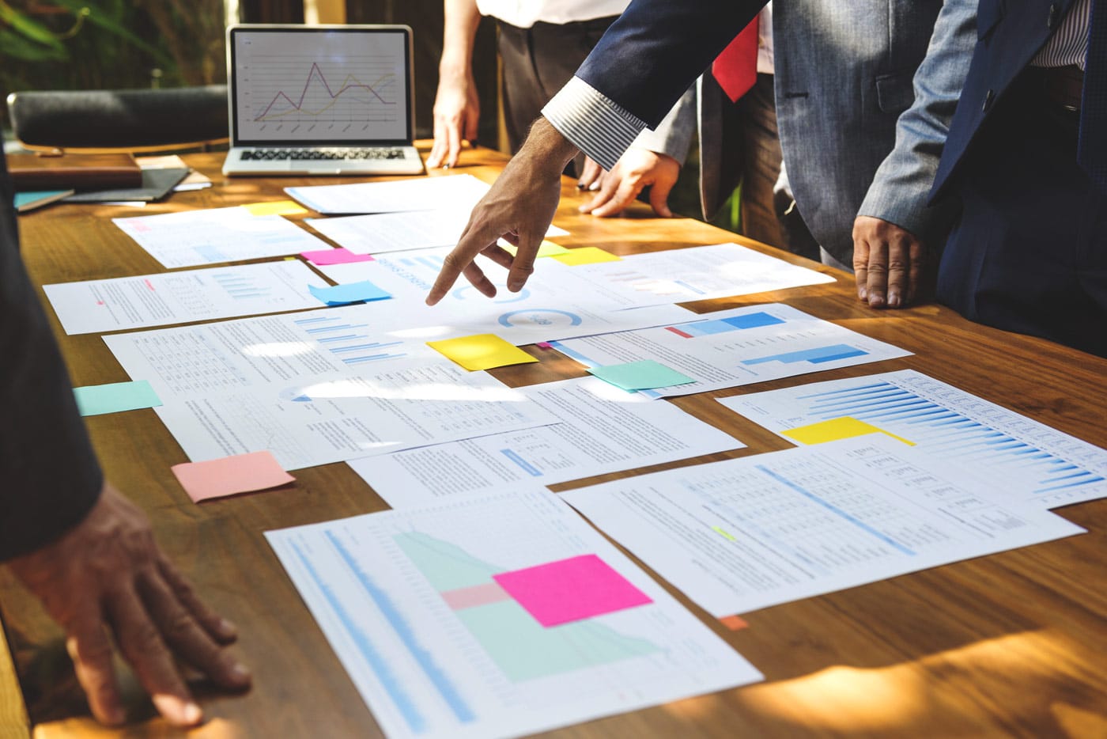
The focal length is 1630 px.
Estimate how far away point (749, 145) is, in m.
2.298
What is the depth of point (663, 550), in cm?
116.2
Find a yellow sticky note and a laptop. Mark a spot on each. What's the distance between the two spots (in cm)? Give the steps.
Yellow sticky note: at (836, 431), depth: about 131.7 cm
Laptop: at (320, 100), depth: about 229.5 cm
Gap across the image: about 70.3 cm
Depth gap = 229.5 - 131.7 = 97.8 cm
Total distance = sqrt(gap across the image^2 + depth gap^2) = sqrt(70.3^2 + 97.8^2) = 120.4 cm
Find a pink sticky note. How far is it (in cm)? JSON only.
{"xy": [570, 589], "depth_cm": 112.4}
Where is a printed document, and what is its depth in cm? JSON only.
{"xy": [810, 522], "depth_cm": 119.2}
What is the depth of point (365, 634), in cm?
108.2
